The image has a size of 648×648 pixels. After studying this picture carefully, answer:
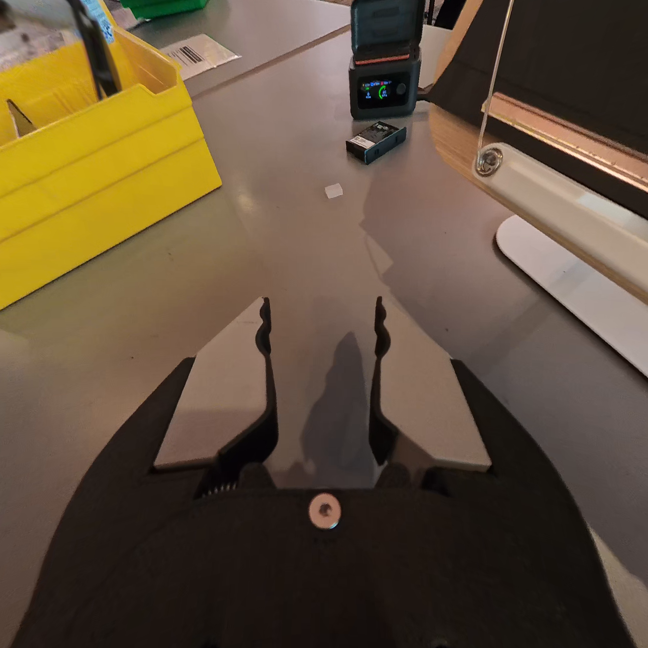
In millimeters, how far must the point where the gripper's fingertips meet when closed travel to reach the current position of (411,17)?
351

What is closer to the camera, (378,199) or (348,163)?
(378,199)

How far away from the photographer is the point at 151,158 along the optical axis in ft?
0.773

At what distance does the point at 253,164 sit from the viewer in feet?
1.051

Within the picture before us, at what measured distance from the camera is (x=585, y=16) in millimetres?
103

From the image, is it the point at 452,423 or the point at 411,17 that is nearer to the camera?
the point at 452,423

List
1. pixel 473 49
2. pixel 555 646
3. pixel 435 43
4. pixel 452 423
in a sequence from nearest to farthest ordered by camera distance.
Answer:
pixel 555 646
pixel 452 423
pixel 473 49
pixel 435 43

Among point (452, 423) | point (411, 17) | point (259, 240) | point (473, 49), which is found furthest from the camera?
point (411, 17)

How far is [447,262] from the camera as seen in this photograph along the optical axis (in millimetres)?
213

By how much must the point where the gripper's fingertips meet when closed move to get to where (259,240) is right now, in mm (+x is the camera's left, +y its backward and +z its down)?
(60, -103, -65)

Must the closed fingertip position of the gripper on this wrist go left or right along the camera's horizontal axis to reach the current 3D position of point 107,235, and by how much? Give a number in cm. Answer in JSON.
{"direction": "left", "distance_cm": 20.8}

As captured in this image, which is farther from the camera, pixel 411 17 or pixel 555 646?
pixel 411 17

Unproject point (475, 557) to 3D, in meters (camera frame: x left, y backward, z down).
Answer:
(-0.025, -0.044, 0.038)

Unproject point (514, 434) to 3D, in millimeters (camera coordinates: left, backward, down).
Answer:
(-48, -68, 28)

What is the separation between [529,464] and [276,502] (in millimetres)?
56

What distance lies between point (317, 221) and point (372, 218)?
5.1 centimetres

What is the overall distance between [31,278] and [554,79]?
0.395 m

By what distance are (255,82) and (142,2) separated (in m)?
0.583

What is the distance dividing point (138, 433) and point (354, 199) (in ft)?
0.846

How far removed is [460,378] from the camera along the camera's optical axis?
0.276ft

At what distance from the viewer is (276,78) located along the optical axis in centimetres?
42.9

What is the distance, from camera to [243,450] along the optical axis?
66 mm

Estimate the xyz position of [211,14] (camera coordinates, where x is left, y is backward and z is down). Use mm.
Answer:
(273, -661, -753)

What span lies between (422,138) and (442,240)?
0.150 metres

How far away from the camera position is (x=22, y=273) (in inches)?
9.60

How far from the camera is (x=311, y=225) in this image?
0.836 feet

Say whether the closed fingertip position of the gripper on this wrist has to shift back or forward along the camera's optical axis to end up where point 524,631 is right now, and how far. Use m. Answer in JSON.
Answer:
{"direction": "back", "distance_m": 0.115}
